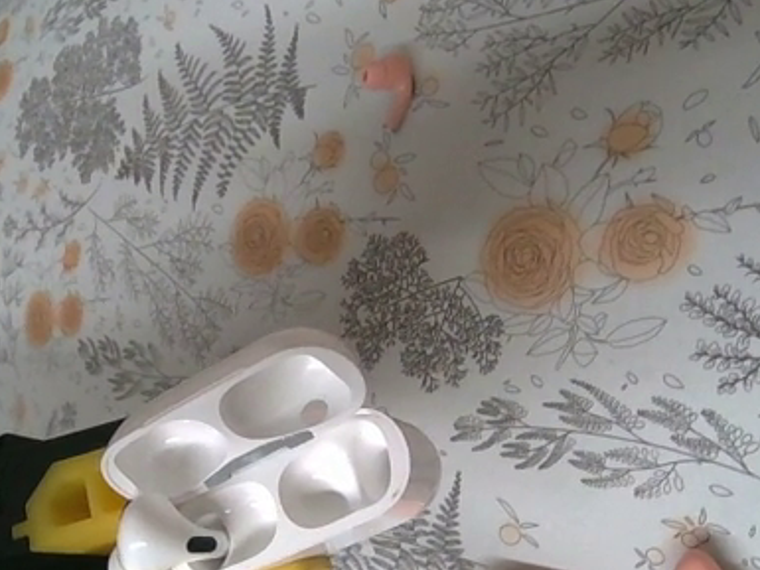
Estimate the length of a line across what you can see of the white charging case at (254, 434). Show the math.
Actual span ≈ 4.2 cm
Endpoints: (216, 366), (319, 550)
Span in the image = √((319 − 216)² + (550 − 366)²) = 211 px
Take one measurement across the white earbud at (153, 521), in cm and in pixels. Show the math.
Actual span ≈ 1.6 cm
Endpoints: (143, 496), (172, 567)
Span in the image = √((172 − 143)² + (567 − 496)²) = 77 px
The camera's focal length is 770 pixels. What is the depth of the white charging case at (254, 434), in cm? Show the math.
Distance from the camera = focal length × actual span / span in the image = 770 × 4.2 / 211 = 15.3 cm
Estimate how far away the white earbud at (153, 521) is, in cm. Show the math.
Distance from the camera = focal length × actual span / span in the image = 770 × 1.6 / 77 = 16.0 cm
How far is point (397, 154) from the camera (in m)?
0.334
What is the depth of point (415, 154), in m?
0.327
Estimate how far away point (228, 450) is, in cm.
15.5
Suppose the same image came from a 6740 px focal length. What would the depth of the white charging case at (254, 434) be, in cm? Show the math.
Distance from the camera = focal length × actual span / span in the image = 6740 × 4.2 / 211 = 134.2 cm
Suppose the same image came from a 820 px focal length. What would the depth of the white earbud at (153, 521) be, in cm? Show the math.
Distance from the camera = focal length × actual span / span in the image = 820 × 1.6 / 77 = 17.0 cm
